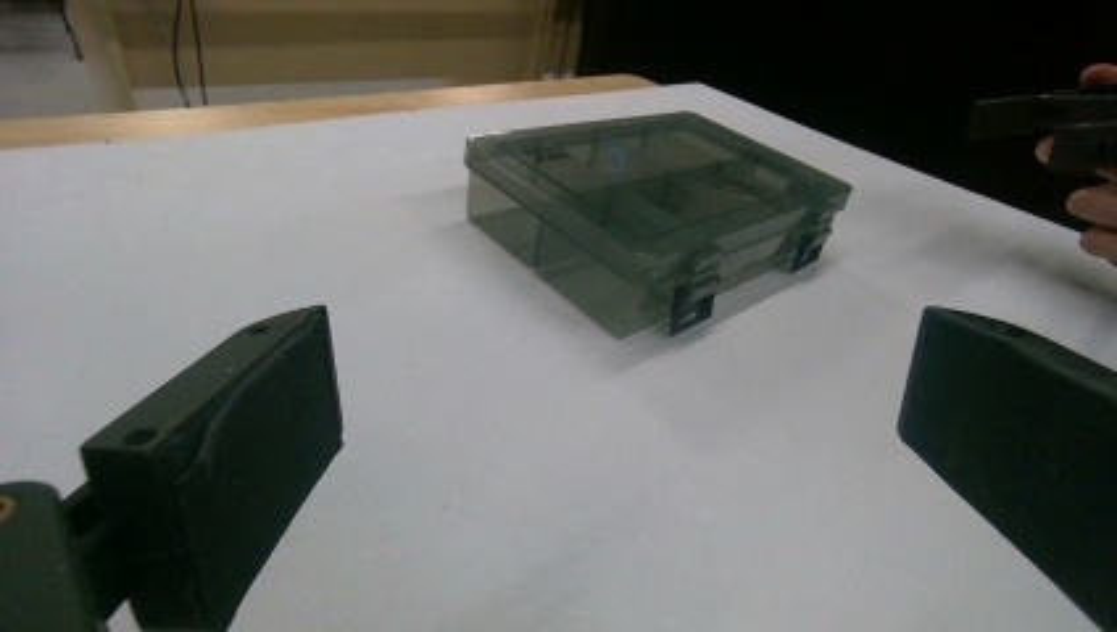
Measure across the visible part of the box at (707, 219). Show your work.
Physical size ≈ 19.9 cm
Edge pixels: (502, 242), (843, 204)
Size in the image = sqrt((843 - 502)^2 + (242 - 204)^2) = 343 px
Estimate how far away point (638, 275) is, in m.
0.233
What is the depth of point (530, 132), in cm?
32.0
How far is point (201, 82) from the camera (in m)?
1.294
